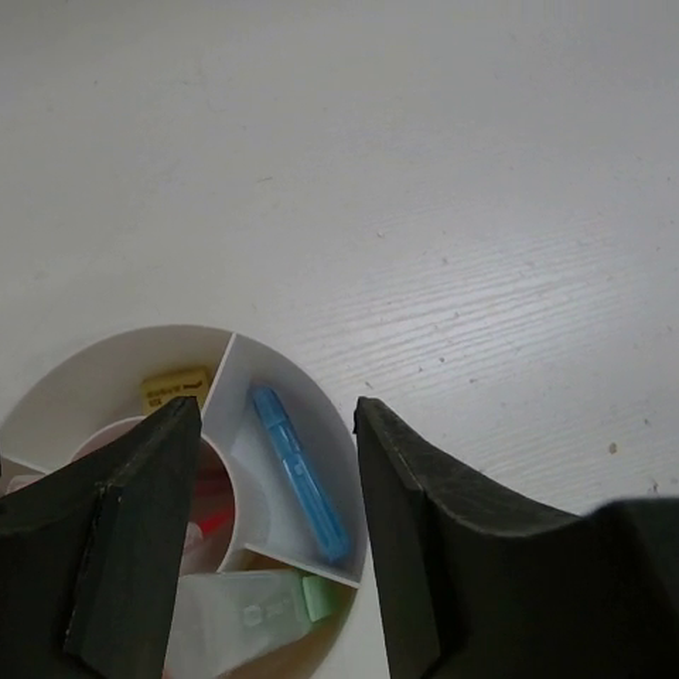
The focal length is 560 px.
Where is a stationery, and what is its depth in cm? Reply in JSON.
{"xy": [297, 474], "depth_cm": 21.2}
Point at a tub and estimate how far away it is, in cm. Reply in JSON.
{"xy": [132, 344], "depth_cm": 22.2}
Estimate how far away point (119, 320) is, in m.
0.324
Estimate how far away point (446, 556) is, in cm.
6.0
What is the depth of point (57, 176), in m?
0.360
